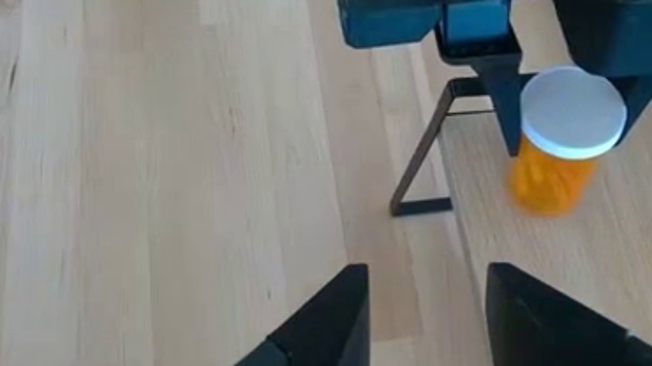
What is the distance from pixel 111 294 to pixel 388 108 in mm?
255

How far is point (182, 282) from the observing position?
0.410 meters

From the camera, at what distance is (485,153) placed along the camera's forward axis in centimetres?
30.1

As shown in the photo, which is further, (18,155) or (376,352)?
(18,155)

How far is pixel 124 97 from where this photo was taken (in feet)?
1.529

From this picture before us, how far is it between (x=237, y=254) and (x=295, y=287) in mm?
49

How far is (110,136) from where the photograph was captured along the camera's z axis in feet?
1.484

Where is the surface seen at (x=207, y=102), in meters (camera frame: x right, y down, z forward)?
(-0.094, -0.064, 0.469)

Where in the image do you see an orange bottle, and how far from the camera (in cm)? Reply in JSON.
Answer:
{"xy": [559, 141], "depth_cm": 23.3}

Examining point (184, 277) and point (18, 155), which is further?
point (18, 155)

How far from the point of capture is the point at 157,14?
0.500 metres

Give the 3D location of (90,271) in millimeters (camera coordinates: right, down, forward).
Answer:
(-162, 62, 410)

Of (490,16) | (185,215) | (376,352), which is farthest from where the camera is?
(185,215)

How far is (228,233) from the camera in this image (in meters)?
0.426

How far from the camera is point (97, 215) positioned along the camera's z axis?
42.7 centimetres

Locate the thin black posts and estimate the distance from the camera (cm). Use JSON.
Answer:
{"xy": [416, 164], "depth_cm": 36.1}

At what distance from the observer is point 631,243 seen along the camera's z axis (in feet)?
0.935

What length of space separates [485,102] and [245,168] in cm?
20.7

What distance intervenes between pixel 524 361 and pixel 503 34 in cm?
14.6
